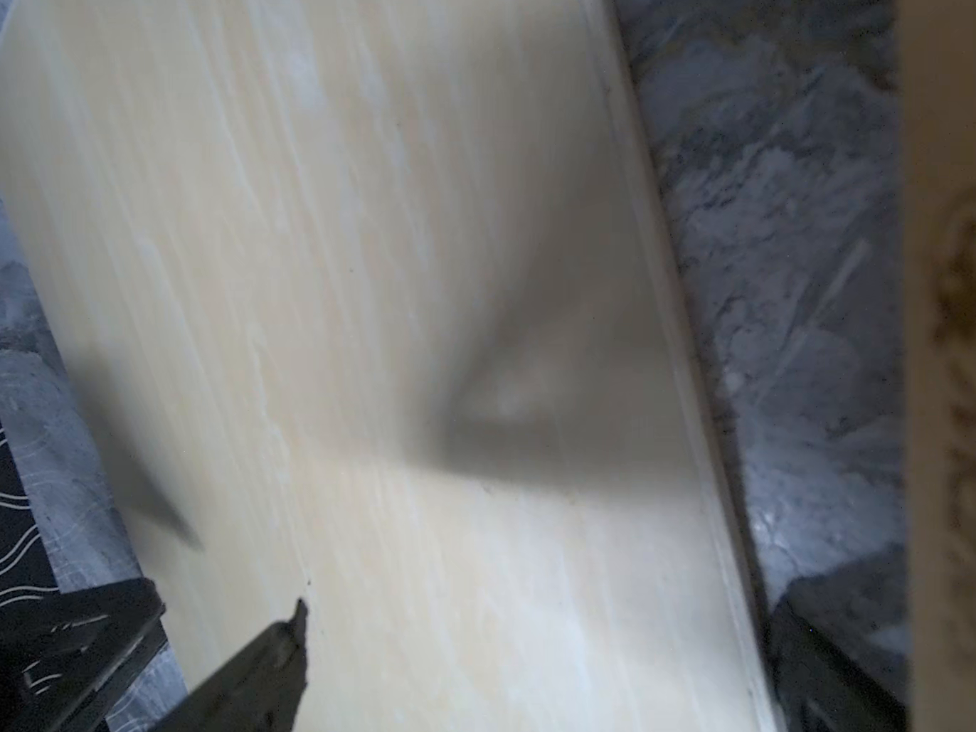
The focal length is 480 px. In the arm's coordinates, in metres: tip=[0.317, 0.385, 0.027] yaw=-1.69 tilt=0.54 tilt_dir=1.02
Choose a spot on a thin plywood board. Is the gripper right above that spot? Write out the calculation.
Thin plywood board: pixel (324, 175)
Where the gripper would land: (580, 600)
Gap right in the picture ≈ -0.067 m
Gap up in the picture ≈ 0.089 m
Picture right, in the arm's axes = (cos(yaw), sin(yaw)) = (cos(-1.69), sin(-1.69)) = (-0.119, -0.993)
Picture up, in the arm's axes = (-sin(yaw), cos(yaw)) = (0.993, -0.119)
Move = gap right × picture right + gap up × picture up = -0.067 × (-0.119, -0.993) + 0.089 × (0.993, -0.119) = (0.096, 0.056) m
New position = tip + move = (0.317, 0.385) + (0.096, 0.056) = (0.413, 0.441) m
Distance to move = √(0.096² + 0.056²) = 0.111 m
Lined up (within 0.02 m)? 0.111 ≥ 0.02, so no
